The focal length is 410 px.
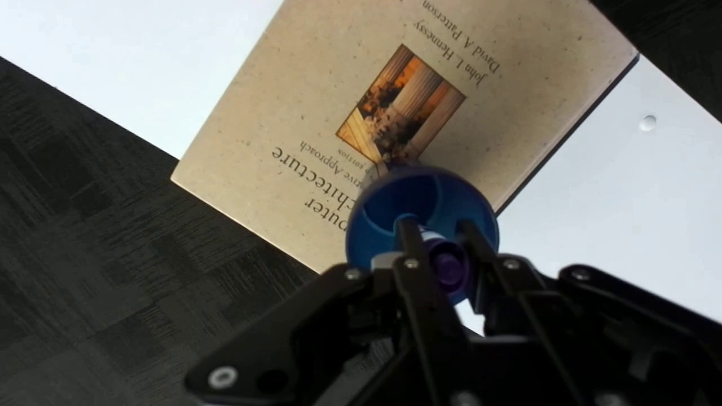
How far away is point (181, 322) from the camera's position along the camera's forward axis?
1.107 meters

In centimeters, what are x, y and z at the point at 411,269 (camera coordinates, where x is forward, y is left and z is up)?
(12.4, -1.4, -2.0)

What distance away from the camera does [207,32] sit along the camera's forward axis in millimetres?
327

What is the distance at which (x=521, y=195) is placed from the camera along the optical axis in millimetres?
384

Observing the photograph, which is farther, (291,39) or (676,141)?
(676,141)

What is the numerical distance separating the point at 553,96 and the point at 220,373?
0.831ft

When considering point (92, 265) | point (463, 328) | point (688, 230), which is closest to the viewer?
point (463, 328)

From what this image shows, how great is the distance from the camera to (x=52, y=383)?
1148 mm

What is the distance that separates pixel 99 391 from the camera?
1.165m

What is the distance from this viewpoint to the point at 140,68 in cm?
33.2

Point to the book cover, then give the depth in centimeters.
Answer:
[243,151], 26.3 centimeters

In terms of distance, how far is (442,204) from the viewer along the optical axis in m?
0.199

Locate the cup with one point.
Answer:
(397, 189)

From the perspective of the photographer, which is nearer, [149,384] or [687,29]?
[687,29]

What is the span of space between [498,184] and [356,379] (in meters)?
1.111

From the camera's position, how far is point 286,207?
0.275 metres

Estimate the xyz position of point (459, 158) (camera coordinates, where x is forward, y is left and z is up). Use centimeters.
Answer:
(27.1, -6.3, 3.0)

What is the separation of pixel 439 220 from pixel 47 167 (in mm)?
1089

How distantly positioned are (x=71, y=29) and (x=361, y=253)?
0.988 feet
